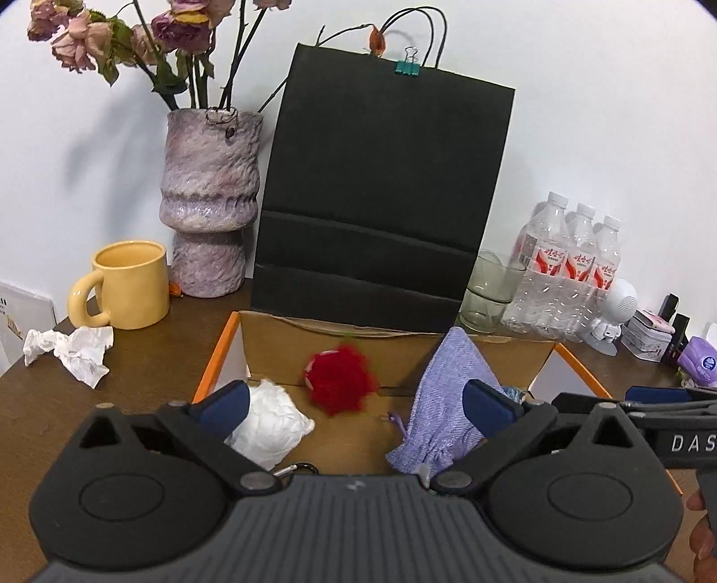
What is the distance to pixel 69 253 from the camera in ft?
1.644

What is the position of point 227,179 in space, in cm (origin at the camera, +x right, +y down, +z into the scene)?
(-14.7, -13.9, 34.8)

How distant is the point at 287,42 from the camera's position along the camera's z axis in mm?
362

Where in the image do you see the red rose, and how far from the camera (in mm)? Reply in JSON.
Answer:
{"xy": [340, 381], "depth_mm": 258}

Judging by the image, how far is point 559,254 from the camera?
433mm

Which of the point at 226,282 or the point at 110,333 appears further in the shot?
the point at 226,282

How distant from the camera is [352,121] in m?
0.325

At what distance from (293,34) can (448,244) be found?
36.6cm

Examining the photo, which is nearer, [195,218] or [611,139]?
[195,218]

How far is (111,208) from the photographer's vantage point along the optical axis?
0.467 metres

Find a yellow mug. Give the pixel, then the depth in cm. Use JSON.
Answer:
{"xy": [123, 284], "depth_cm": 29.3}

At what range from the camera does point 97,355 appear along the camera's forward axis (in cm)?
24.6

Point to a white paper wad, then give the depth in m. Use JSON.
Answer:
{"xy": [269, 424], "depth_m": 0.215}

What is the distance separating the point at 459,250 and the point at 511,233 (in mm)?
175

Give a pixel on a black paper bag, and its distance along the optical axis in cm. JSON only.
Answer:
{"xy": [381, 202], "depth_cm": 35.7}

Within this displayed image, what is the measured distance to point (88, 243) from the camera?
0.494m

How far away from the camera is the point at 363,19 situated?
345 millimetres

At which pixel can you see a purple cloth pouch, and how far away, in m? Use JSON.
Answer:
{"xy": [448, 403], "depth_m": 0.234}

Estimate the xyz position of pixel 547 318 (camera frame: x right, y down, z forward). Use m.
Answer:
(0.316, 0.029, 0.487)

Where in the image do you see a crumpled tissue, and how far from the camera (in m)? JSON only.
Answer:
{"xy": [71, 352], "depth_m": 0.237}

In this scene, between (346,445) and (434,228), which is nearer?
(346,445)

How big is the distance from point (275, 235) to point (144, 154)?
1.023 ft

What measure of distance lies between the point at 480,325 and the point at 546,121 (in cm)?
33.6
